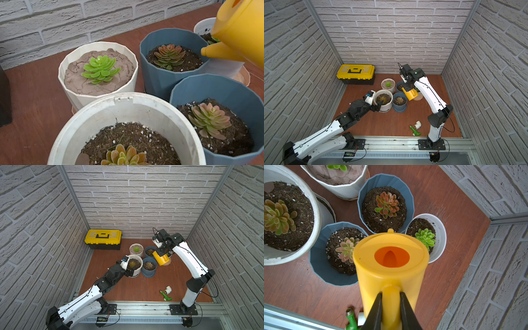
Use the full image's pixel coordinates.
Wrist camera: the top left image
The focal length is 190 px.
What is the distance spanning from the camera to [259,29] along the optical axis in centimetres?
19.3

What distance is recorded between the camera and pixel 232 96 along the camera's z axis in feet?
0.995

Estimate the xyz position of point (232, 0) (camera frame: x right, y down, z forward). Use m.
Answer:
(0.126, -0.096, 0.225)

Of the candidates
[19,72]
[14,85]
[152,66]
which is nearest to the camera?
[152,66]

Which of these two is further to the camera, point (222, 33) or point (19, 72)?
point (19, 72)

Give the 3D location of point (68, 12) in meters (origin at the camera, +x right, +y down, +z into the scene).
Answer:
(-0.184, -0.190, 0.548)

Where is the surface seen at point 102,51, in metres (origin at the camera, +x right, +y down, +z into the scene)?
(-0.059, -0.059, 0.380)

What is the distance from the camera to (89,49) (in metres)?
0.378

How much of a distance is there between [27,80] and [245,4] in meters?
0.499

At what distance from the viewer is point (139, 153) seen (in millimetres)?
238

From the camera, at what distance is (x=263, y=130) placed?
0.815 feet

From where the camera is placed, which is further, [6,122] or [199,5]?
[199,5]

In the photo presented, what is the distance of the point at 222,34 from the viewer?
21.2 centimetres

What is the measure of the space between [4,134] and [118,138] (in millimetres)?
268

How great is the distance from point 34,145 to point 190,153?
0.302 m

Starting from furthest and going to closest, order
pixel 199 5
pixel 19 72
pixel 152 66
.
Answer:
pixel 199 5 → pixel 19 72 → pixel 152 66

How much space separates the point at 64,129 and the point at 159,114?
120 mm

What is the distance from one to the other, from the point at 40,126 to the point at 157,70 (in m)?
0.268

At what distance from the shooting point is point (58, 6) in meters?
0.525

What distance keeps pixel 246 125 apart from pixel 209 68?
0.450ft

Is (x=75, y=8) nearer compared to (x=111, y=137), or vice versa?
(x=111, y=137)

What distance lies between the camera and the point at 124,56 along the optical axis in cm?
36.4

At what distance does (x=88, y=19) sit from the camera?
0.585m
